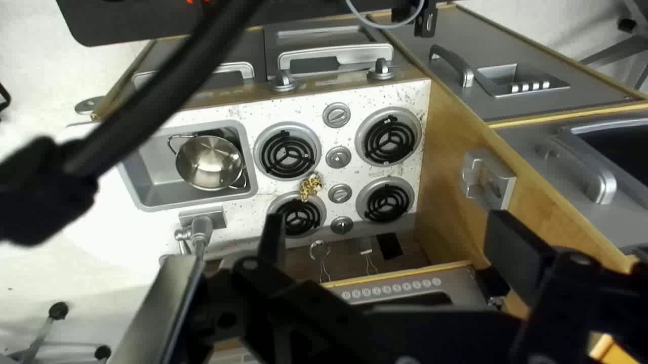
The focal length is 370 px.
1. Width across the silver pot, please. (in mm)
129 mm
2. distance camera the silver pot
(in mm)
723 mm
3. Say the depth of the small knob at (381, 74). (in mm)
669 mm
